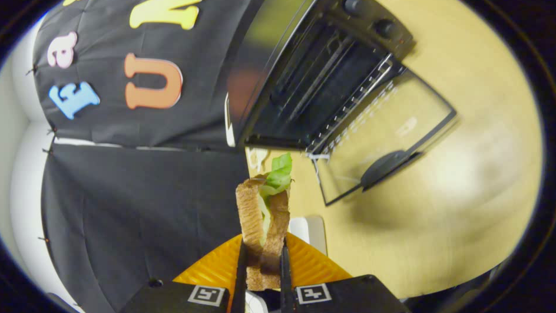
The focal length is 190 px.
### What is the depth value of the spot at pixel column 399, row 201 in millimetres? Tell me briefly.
237 mm, roughly.

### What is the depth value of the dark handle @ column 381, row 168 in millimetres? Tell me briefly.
277 mm, roughly.

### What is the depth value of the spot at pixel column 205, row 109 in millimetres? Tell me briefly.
741 mm, roughly.

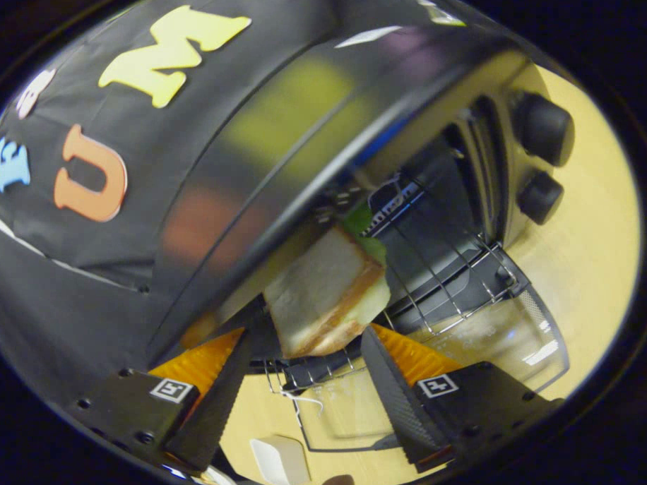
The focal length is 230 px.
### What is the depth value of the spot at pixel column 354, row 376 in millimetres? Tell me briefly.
196 mm, roughly.

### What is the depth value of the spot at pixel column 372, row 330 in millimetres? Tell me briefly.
131 mm, roughly.

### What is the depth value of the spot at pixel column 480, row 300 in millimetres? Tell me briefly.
153 mm, roughly.

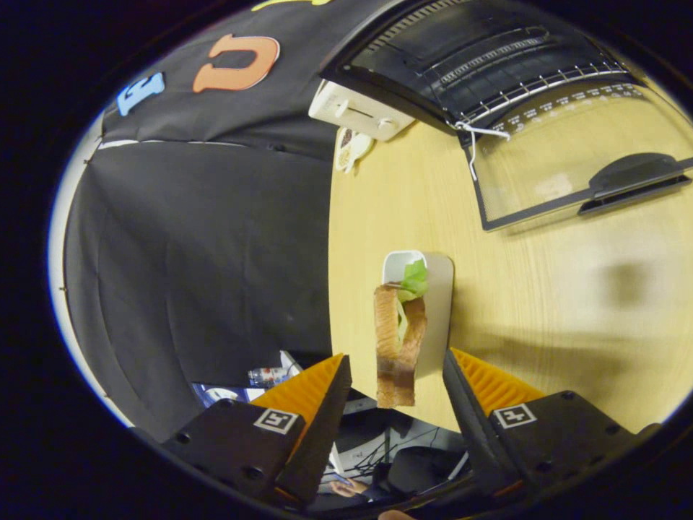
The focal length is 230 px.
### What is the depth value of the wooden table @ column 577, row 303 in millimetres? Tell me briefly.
101 mm, roughly.

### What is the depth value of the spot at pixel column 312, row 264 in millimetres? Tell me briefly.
806 mm, roughly.

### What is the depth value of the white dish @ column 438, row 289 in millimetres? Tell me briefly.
203 mm, roughly.

